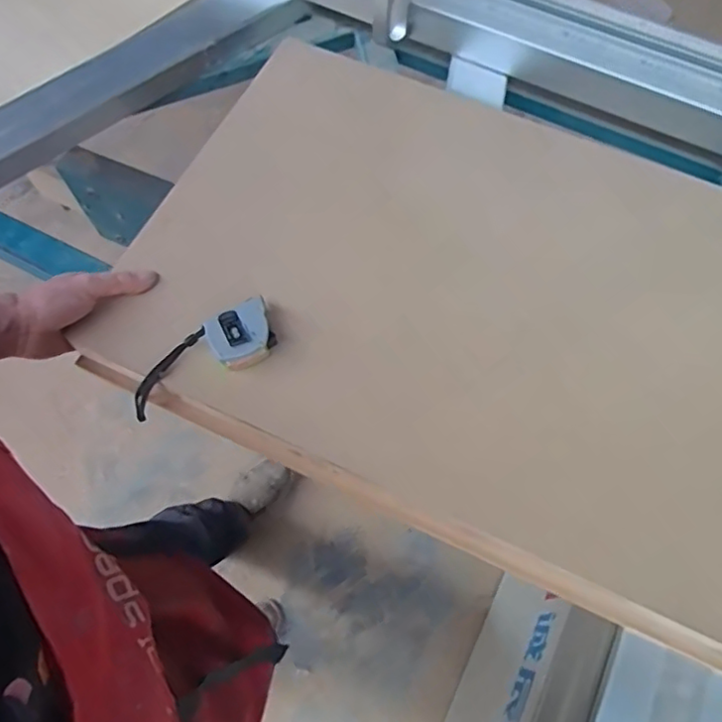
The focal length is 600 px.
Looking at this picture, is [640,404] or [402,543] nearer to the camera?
[640,404]

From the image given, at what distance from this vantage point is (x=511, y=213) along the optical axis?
63.6 centimetres

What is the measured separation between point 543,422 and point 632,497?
0.330 feet

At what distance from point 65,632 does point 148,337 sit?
34.0 centimetres

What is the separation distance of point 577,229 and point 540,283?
0.091 meters

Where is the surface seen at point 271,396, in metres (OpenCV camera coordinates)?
(-0.083, 0.032, 0.553)

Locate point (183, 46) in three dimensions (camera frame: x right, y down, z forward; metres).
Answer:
(-0.239, -0.424, 0.810)

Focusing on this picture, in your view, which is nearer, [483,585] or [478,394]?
[478,394]

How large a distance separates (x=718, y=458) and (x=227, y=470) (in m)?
1.045

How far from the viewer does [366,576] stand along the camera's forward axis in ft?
4.320

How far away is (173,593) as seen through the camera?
0.622 metres

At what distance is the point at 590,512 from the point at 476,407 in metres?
0.135

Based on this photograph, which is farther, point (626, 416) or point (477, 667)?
point (477, 667)

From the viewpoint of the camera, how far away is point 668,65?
28.39 inches

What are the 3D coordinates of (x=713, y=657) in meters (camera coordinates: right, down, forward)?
(0.291, 0.244, 0.496)

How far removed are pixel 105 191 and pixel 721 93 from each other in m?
0.968

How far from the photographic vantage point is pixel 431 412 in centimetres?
55.6

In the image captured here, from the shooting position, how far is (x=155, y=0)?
36.47 inches

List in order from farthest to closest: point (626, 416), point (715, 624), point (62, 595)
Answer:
point (626, 416) → point (715, 624) → point (62, 595)

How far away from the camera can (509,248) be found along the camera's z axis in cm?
62.6

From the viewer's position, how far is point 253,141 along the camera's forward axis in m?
0.645

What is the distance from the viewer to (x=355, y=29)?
87.7 centimetres

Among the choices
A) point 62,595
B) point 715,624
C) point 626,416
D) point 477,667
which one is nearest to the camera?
point 62,595
